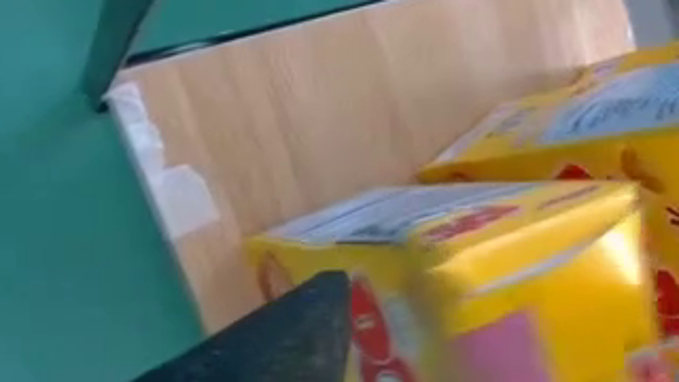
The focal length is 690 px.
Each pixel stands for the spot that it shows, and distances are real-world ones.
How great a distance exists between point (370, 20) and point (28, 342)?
0.475 feet

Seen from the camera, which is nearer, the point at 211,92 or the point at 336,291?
the point at 336,291

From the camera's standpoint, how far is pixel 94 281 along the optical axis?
236 millimetres

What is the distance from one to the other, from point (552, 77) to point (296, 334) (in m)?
0.203

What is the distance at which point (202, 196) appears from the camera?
209mm

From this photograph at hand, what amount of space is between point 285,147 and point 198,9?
6.7 cm

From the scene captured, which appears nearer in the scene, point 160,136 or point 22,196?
point 160,136

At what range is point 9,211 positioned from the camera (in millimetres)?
229

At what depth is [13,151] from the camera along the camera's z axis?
229 mm

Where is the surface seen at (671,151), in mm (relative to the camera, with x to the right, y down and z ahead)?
(68, -8, 132)

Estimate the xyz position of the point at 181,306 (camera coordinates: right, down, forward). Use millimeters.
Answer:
(-51, 39, 246)

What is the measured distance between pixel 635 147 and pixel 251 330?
0.095 meters

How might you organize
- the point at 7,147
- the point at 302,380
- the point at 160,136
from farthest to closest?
the point at 7,147, the point at 160,136, the point at 302,380

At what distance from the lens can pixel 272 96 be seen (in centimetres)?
21.7

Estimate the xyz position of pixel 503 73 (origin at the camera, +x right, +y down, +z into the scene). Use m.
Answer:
(0.061, -0.044, 0.248)

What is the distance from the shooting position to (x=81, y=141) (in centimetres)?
23.6

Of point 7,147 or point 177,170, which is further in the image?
point 7,147

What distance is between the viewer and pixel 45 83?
0.233m

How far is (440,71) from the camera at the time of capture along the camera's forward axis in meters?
0.239

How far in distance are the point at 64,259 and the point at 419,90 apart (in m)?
0.124

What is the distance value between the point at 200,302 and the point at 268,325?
126mm

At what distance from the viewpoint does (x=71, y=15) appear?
23.5 centimetres

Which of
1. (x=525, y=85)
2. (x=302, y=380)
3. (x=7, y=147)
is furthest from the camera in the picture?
(x=525, y=85)
